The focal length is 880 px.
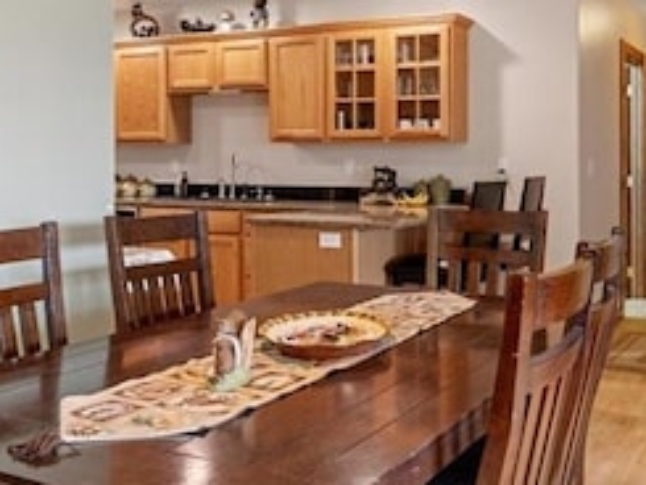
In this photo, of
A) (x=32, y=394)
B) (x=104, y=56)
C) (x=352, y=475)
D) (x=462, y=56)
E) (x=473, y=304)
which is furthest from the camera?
(x=462, y=56)

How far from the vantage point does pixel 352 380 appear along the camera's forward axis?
1.85 meters

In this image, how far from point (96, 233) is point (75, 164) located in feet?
0.86

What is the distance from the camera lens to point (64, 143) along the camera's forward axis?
3.06 metres

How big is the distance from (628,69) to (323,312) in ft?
17.3

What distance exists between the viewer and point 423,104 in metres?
5.56

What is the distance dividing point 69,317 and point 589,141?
386 centimetres

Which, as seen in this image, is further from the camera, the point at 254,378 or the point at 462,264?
the point at 462,264

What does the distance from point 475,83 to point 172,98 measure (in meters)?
2.24

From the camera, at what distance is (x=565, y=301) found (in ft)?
4.98

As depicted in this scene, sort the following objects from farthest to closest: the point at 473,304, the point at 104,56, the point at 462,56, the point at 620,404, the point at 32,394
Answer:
the point at 462,56, the point at 620,404, the point at 104,56, the point at 473,304, the point at 32,394

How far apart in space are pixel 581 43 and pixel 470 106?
0.78m

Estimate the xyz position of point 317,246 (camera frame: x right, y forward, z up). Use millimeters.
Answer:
(-31, 5024, -15)

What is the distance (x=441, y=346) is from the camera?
2142 millimetres

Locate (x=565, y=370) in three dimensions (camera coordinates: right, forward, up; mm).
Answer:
(439, 1626, -229)

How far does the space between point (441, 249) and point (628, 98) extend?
460cm

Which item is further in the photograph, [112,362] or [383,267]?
[383,267]

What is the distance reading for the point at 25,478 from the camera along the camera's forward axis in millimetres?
1313

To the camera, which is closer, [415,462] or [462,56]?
[415,462]

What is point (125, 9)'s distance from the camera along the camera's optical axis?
6754 mm

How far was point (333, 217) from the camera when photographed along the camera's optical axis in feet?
16.9

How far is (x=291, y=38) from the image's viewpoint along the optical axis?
231 inches

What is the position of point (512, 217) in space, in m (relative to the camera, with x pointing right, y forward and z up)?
(0.62, 2.88, 0.09)
